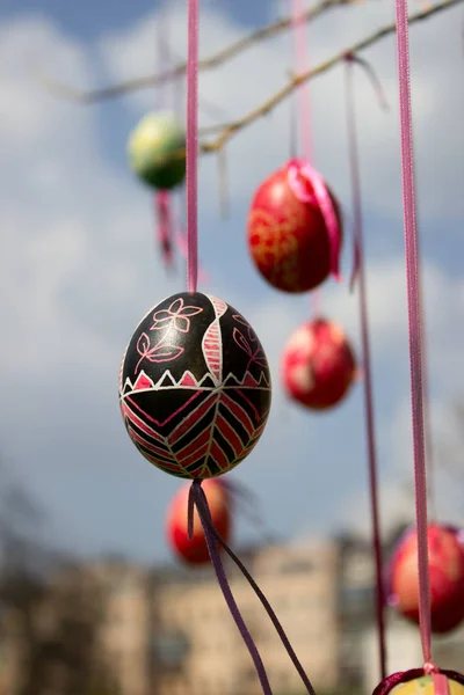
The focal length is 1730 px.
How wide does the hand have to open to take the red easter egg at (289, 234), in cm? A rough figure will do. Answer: About 4 centimetres.
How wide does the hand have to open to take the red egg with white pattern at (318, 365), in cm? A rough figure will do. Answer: About 4 centimetres.
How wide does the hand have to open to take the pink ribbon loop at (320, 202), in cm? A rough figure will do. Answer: About 1 centimetre.
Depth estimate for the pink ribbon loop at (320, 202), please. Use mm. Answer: About 806 millimetres.
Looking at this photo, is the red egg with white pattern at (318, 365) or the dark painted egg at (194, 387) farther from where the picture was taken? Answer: The red egg with white pattern.
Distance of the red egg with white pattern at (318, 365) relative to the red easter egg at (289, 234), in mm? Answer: About 203 millimetres.
